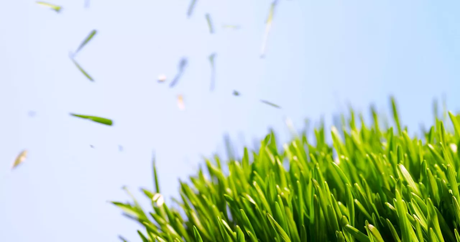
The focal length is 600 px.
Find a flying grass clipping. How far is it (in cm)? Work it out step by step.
Location: (95, 119)
Edges: (70, 113), (113, 123)
Size in the image = sqrt((113 - 70)^2 + (123 - 113)^2) = 44 px
True size: about 2.3 cm
Distance from the camera = focal length * true size / size in the image = 600 * 2.3 / 44 = 31.4 cm
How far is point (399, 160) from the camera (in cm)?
28.2
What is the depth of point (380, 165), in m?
0.278
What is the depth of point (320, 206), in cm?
25.5
